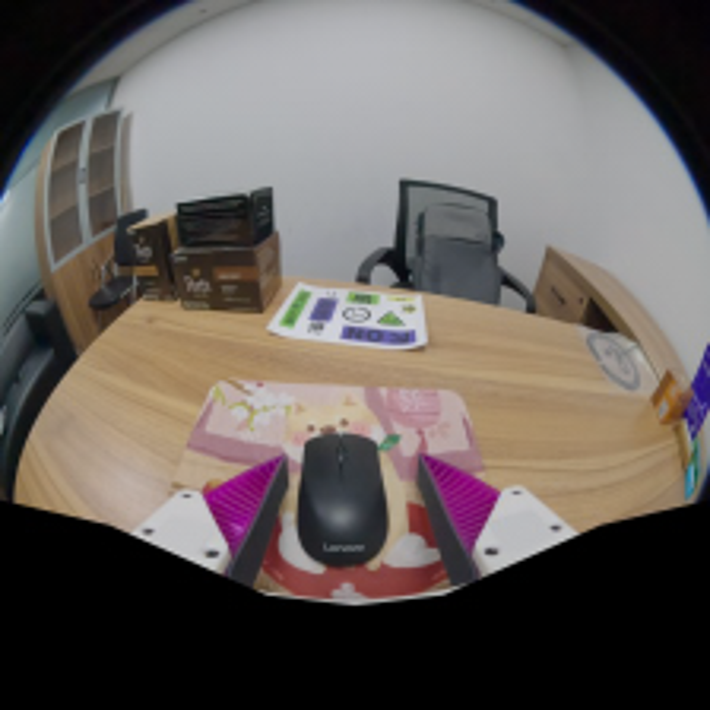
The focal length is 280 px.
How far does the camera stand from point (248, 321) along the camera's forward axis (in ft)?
1.19

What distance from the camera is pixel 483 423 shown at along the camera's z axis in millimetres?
249

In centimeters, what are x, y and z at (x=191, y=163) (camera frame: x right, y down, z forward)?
(-105.7, -122.8, 121.0)

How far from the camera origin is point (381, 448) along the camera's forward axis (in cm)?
22.5

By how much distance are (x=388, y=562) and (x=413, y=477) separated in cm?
7.5

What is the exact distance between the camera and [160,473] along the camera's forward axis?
0.18 metres

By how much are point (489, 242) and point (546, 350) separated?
0.69m

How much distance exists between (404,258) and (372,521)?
1.03 m

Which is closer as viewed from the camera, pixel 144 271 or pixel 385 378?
pixel 385 378

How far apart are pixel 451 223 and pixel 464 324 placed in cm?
68.6

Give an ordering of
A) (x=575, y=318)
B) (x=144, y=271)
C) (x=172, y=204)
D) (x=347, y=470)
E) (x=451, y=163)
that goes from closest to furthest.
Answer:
(x=347, y=470), (x=144, y=271), (x=575, y=318), (x=451, y=163), (x=172, y=204)

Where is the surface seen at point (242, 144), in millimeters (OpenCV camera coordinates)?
(-655, -1214, 1151)

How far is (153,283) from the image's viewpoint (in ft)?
1.24

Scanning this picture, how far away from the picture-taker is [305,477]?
17.7 centimetres

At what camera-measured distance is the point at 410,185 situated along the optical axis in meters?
0.95

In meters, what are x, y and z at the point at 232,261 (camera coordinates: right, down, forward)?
(-0.162, -0.122, 0.328)

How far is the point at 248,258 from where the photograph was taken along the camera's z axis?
0.33 metres

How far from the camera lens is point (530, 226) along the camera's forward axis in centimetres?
121.2

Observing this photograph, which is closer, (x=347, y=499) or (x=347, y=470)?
(x=347, y=499)

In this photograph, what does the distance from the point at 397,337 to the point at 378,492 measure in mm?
214

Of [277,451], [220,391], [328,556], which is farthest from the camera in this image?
[220,391]

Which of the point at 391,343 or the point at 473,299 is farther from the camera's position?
the point at 473,299

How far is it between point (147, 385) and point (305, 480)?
231 mm
